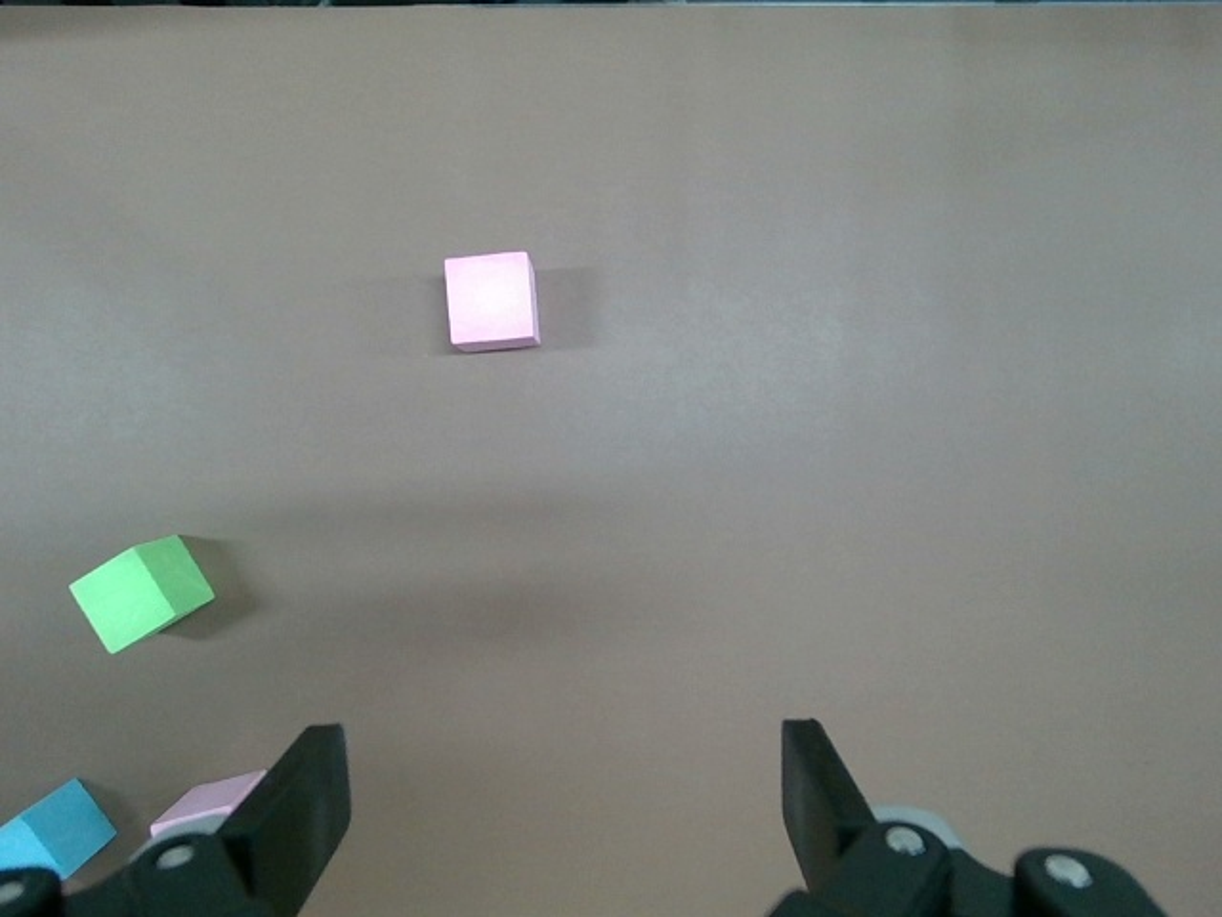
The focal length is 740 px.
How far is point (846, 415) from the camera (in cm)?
59.7
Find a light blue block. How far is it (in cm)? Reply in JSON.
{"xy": [58, 835], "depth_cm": 56.6}
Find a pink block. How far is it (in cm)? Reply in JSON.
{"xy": [489, 287], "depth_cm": 53.2}
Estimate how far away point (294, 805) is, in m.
0.125
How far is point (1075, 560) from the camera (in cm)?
60.7
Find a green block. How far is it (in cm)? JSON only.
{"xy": [149, 587], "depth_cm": 53.8}
